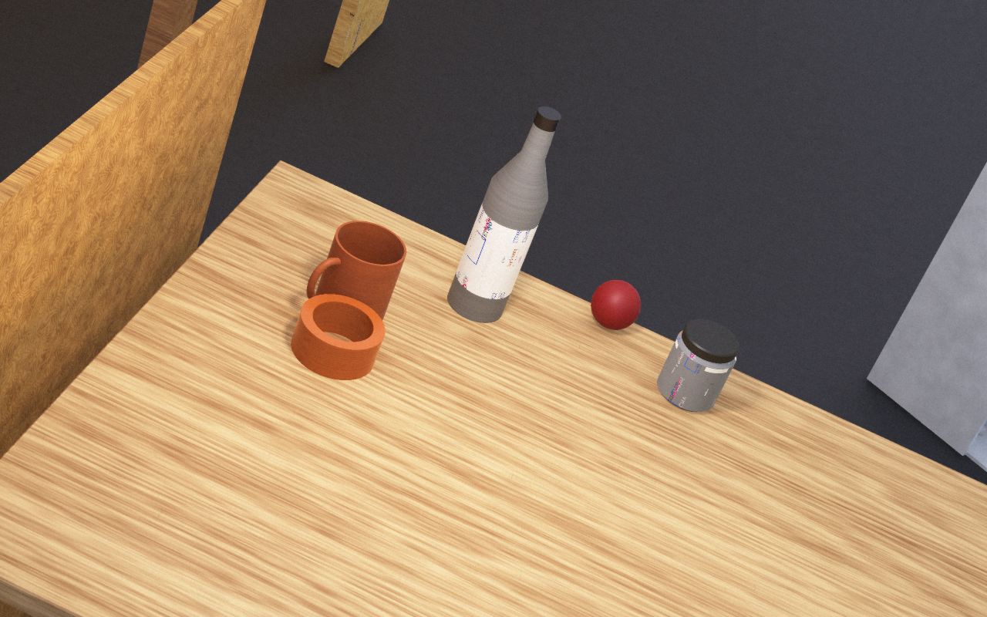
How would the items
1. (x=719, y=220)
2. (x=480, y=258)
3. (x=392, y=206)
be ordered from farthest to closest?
1. (x=719, y=220)
2. (x=392, y=206)
3. (x=480, y=258)

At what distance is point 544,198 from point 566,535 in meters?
0.441

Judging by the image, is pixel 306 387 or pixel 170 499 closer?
pixel 170 499

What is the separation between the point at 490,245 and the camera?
2365 mm

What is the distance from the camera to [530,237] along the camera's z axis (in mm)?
2371

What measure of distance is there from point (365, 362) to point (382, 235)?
0.622 ft

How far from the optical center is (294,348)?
225.7 cm

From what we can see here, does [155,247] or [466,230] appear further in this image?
[466,230]

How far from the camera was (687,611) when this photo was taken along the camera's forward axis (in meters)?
2.115

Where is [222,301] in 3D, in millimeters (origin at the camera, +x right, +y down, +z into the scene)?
(-331, -9, 2296)

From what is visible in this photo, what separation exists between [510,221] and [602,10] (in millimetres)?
3004

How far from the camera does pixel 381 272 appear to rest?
2.290m

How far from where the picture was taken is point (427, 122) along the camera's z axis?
4.446m

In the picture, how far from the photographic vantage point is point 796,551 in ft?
7.421

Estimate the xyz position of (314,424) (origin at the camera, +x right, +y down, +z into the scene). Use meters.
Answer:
(-0.206, 0.134, 2.167)

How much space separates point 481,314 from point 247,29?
0.484 m

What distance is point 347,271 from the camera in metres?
2.291
